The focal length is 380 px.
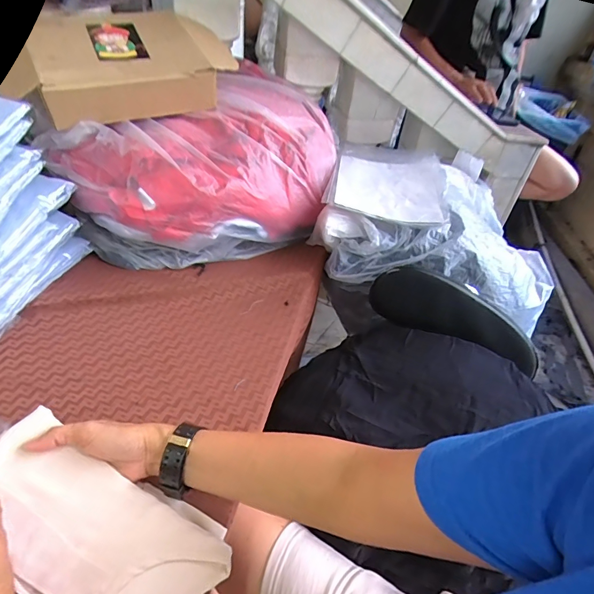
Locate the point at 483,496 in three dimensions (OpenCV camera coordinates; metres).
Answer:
(0.117, 0.125, 0.238)

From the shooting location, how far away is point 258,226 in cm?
71.2

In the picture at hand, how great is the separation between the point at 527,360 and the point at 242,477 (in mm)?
567

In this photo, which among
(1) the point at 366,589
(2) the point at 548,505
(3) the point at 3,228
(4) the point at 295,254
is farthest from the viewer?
(4) the point at 295,254

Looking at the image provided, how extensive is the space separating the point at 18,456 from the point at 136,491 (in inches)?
4.76

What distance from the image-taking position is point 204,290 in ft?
2.305

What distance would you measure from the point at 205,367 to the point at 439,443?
38.5 centimetres

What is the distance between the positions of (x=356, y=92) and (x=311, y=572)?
0.968 m

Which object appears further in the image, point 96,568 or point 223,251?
point 223,251

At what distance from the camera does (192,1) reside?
2.445 feet

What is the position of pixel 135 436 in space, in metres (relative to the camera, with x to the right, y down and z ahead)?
(-0.174, 0.151, 0.411)

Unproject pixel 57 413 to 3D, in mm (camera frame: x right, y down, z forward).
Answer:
(-318, 155, 506)

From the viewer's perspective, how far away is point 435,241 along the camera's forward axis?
714 millimetres

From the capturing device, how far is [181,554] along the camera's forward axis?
15.11 inches

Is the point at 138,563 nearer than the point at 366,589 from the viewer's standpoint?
Yes

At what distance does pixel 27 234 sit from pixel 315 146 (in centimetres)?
51.4

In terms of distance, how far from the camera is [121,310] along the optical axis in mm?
657

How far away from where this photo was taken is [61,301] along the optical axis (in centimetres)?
63.4

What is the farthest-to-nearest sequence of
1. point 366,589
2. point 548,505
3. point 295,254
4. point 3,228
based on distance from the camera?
point 295,254 > point 3,228 > point 366,589 > point 548,505

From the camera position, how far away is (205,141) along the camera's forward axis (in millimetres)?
656

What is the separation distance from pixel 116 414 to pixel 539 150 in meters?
1.182

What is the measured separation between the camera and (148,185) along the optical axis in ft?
1.962
